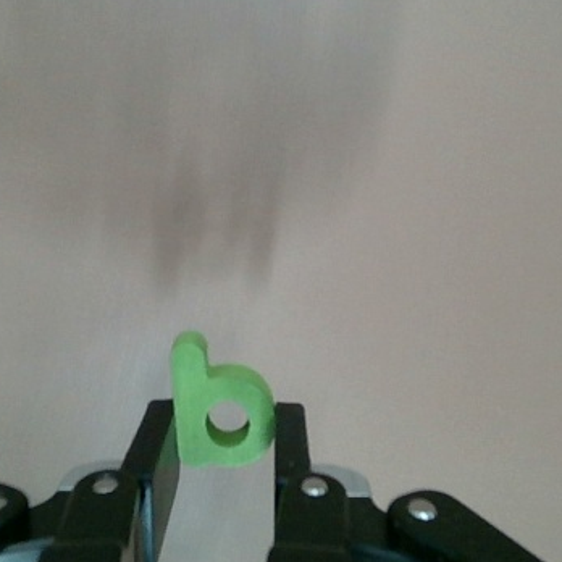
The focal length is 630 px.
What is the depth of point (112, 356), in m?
0.21
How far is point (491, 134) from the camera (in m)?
0.22
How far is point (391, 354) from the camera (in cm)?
22.8
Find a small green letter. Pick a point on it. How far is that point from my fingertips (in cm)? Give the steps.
Where the fingertips would meet: at (225, 458), depth ≈ 16.4 cm
Small green letter: at (204, 385), depth ≈ 14.6 cm
Ahead = object depth - fingertip depth = 14.6 - 16.4 = -1.8 cm
Right of the fingertips ≈ -0.4 cm
Down from the fingertips ≈ -2.4 cm
Distance = √(ahead² + right² + down²) = √((-1.8)² + (-0.4)² + (-2.4)²) = 3.0 cm
